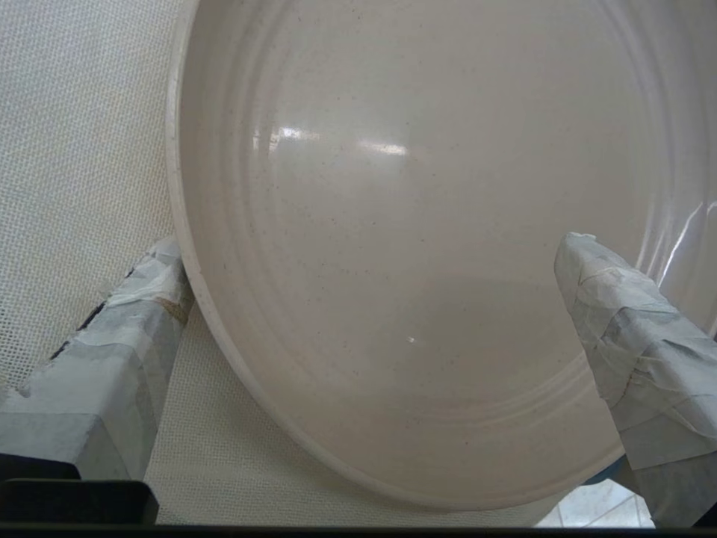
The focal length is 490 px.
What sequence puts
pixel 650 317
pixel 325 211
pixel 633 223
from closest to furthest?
pixel 650 317, pixel 325 211, pixel 633 223

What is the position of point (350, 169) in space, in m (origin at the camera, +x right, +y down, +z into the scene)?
(-0.003, -0.030, 0.149)

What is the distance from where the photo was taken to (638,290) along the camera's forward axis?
102 millimetres

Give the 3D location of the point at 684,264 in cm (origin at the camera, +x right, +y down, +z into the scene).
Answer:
(12.2, -0.2, 18.6)

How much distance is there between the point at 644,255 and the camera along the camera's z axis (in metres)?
0.187

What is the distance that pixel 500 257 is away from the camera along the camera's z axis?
0.169 m

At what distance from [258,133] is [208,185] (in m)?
0.023

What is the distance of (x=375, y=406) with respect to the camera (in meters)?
0.147

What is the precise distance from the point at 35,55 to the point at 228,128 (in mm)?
45

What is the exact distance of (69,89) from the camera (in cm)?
10.7

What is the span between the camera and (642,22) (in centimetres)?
18.0

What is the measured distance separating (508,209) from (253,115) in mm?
91

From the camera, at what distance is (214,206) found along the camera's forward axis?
4.91 inches

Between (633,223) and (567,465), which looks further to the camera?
(633,223)

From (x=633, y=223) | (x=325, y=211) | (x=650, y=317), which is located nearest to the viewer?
(x=650, y=317)

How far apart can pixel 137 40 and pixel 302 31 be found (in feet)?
0.147

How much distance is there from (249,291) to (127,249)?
32mm

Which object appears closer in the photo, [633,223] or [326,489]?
[326,489]

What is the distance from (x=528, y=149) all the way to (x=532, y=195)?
16mm

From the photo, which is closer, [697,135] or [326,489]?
[326,489]

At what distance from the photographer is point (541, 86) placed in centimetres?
17.2

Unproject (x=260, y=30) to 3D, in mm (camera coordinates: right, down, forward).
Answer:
(-26, -64, 129)

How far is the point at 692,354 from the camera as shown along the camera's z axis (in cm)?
8.6
